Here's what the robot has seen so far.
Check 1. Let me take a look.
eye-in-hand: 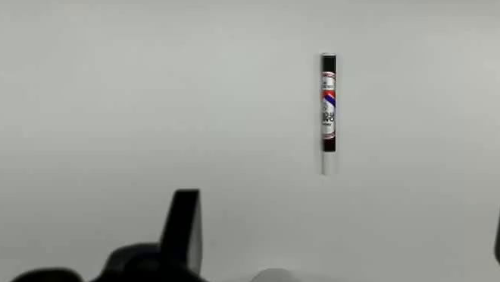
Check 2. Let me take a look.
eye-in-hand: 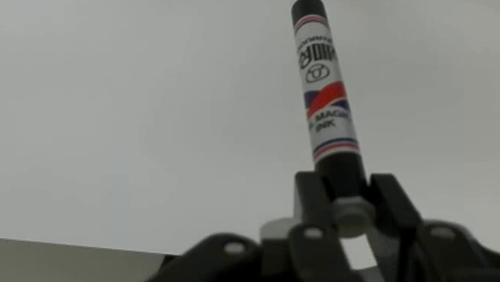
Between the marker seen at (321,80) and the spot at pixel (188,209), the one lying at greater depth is the spot at pixel (188,209).
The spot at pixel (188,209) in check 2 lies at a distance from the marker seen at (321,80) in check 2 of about 38cm.
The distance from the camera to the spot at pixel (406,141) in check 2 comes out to 45cm.
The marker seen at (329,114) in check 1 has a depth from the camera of 68cm.
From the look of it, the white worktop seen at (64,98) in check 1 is 61cm from the camera.
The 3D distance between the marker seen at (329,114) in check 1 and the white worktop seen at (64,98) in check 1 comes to 31cm.
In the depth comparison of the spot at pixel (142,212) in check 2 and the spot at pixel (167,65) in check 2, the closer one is the spot at pixel (167,65) in check 2.
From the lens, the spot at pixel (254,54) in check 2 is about 43cm away.
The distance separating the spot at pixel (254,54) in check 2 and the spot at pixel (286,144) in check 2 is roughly 9cm.
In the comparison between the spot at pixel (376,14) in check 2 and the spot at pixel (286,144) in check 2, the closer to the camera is the spot at pixel (376,14) in check 2.
